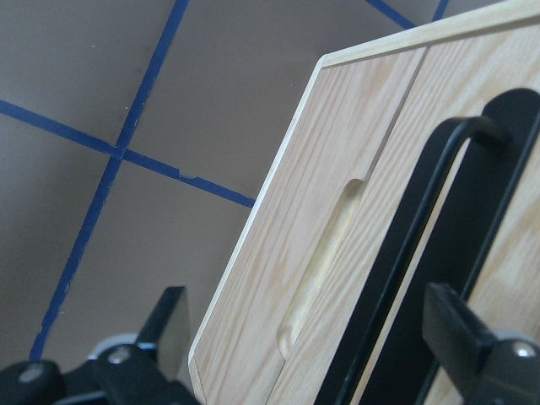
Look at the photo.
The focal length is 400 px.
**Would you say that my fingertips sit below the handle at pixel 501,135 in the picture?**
Yes.

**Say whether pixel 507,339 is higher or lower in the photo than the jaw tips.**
Pixel 507,339 is lower in the photo.

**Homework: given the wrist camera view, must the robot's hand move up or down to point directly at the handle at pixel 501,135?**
Head up to aim at the handle at pixel 501,135.

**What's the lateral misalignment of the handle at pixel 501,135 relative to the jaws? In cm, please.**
Approximately 7.4 cm to the right.

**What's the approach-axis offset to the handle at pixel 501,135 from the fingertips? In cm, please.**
The handle at pixel 501,135: 0.6 cm.

